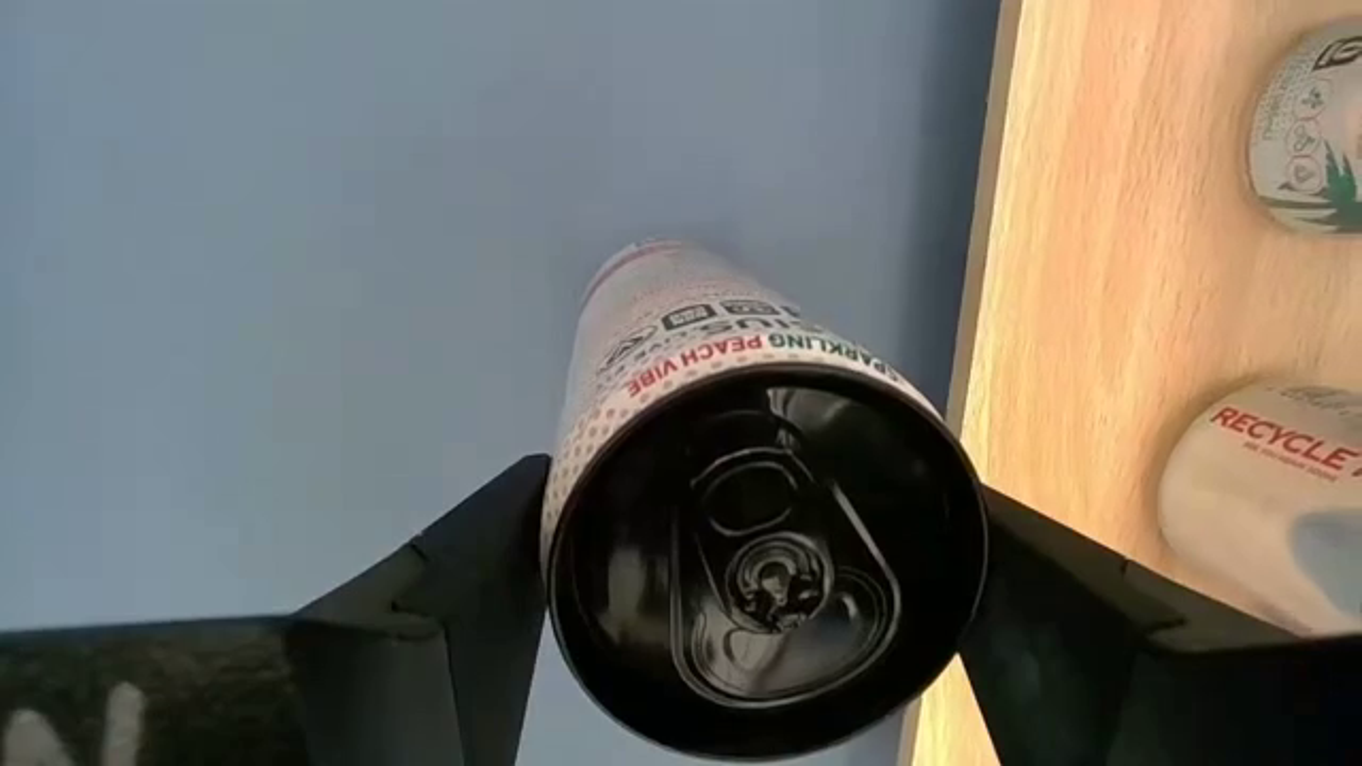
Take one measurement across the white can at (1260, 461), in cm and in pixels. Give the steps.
True span: about 6.2 cm
Edges: (1260, 386), (1260, 601)
Span in the image = 601 - 386 = 215 px
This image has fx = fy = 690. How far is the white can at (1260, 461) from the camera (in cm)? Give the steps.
Distance = focal length * true span / span in the image = 690 * 6.2 / 215 = 19.9 cm
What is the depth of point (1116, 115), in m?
0.185
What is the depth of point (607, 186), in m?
0.227
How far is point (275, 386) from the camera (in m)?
0.238
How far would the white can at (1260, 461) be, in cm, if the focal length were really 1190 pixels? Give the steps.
Distance = focal length * true span / span in the image = 1190 * 6.2 / 215 = 34.3 cm
